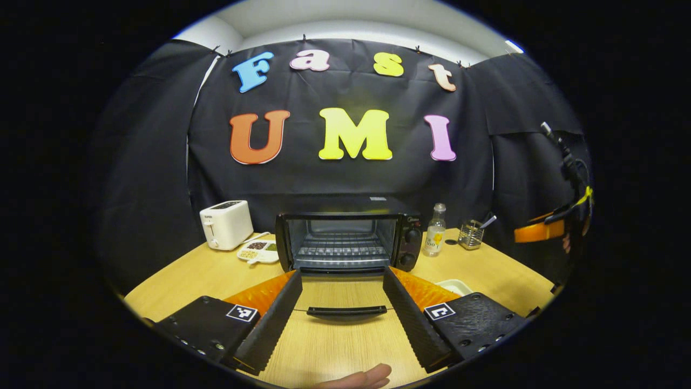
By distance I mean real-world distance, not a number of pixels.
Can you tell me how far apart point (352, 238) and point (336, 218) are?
23.0 cm

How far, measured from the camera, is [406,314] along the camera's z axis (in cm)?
7.8

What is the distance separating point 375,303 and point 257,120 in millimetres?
881

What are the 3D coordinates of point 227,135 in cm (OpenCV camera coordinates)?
(-54.8, -34.1, 63.8)

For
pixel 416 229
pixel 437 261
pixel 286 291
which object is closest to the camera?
pixel 286 291

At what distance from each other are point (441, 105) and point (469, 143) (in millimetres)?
270

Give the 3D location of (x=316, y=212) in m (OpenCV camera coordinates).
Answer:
(-0.052, 0.033, 0.345)

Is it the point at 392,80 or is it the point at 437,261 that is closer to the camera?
the point at 437,261

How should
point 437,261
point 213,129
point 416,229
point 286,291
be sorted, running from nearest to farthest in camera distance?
point 286,291, point 416,229, point 437,261, point 213,129

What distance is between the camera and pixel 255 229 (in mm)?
709

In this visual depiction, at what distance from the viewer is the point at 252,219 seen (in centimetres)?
70.1

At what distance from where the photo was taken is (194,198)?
24.79 inches

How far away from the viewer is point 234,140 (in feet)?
2.128

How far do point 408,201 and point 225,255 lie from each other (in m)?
0.769

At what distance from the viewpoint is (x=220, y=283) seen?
0.294 m

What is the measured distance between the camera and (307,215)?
0.337 metres

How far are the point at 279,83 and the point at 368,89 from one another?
1.481ft

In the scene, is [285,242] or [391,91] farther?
[391,91]

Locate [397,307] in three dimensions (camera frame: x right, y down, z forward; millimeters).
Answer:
(39, 89, 96)

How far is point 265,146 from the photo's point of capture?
67.9cm

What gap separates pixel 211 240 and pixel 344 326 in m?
0.492

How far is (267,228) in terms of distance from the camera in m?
0.716

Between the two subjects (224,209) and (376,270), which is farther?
(224,209)
